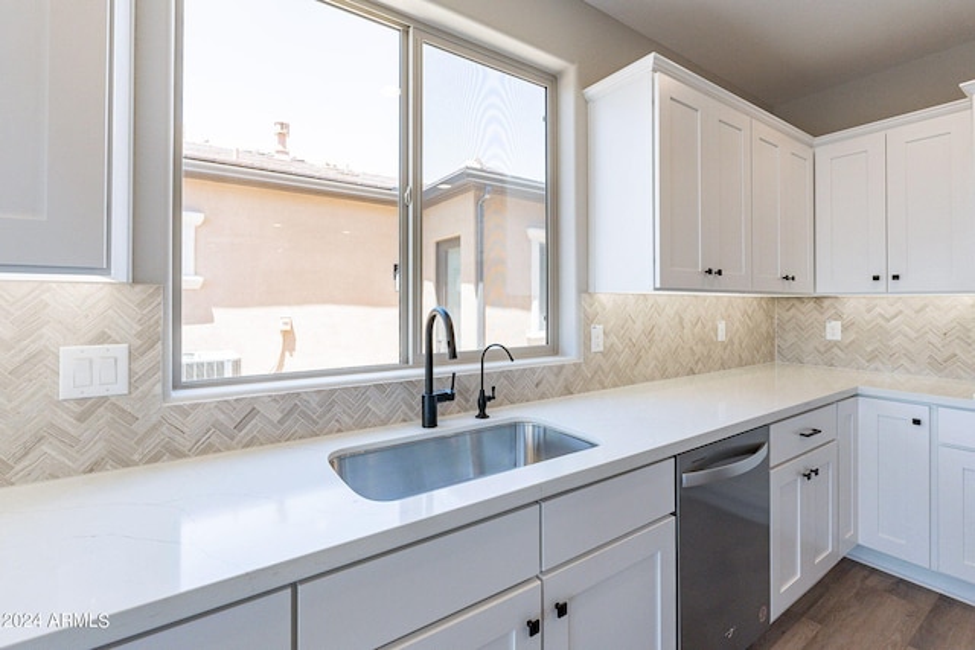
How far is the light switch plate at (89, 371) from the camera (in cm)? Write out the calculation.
Endpoints: (58, 371), (129, 371)
True span ≈ 16.8 cm
Span in the image = 129 − 58 = 71 px
Focal length ≈ 460 px
Distance from the camera = focal length × true span / span in the image = 460 × 16.8 / 71 = 108.8 cm
